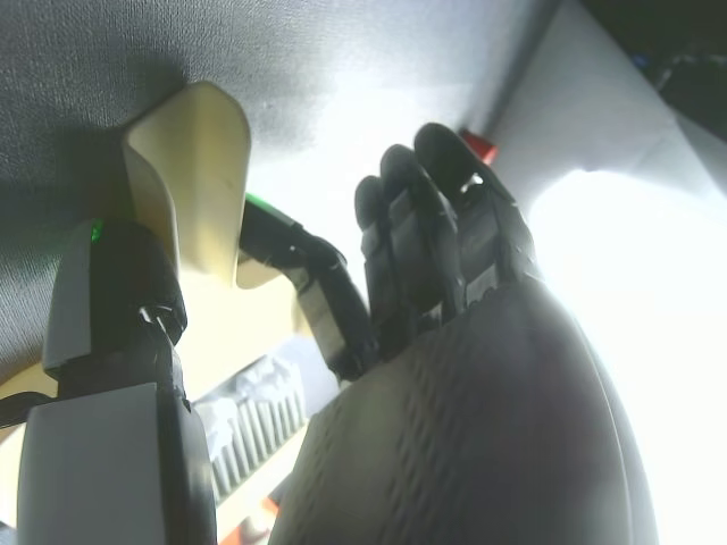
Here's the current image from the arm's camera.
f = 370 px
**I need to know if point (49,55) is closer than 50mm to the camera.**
No

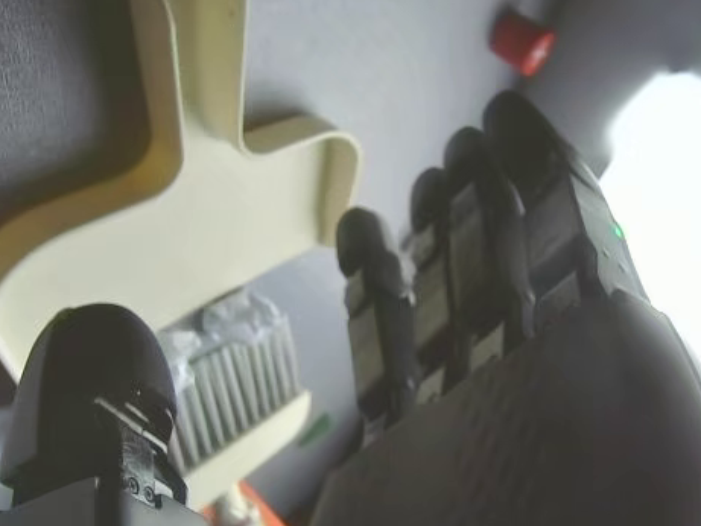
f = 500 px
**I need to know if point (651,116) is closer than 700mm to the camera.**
Yes

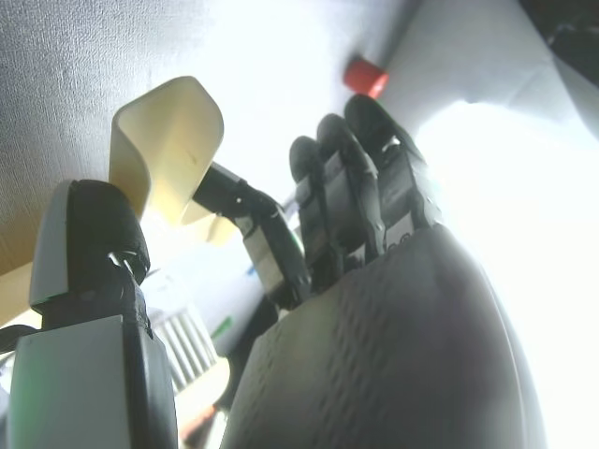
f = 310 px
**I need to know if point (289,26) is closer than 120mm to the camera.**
No

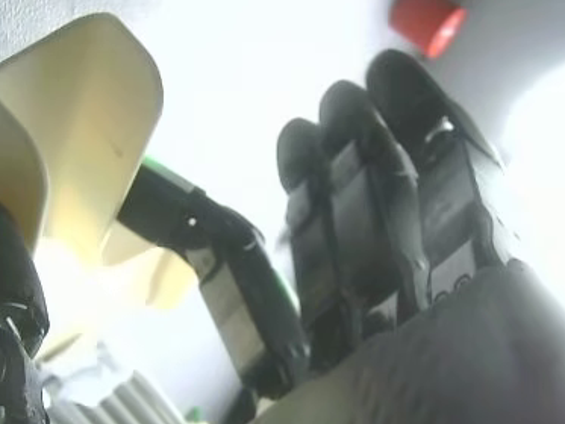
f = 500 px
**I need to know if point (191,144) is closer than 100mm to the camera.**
No

